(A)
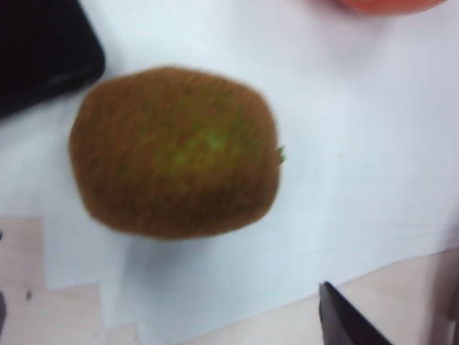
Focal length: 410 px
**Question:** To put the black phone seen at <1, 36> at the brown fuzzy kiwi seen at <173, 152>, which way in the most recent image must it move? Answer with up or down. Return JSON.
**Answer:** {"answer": "down"}

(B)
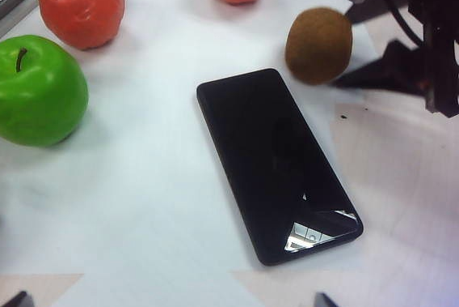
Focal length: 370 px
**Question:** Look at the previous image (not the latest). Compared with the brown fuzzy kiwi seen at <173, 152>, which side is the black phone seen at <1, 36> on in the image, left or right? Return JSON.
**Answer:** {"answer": "left"}

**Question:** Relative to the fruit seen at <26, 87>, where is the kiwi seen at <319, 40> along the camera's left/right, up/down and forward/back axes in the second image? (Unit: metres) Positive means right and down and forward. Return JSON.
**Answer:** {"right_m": 0.217, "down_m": -0.050, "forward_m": 0.062}

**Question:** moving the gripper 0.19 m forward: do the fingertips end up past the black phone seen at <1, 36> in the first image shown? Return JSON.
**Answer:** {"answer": true}

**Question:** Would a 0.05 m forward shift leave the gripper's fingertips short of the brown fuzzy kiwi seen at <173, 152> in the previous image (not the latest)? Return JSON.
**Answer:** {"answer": false}

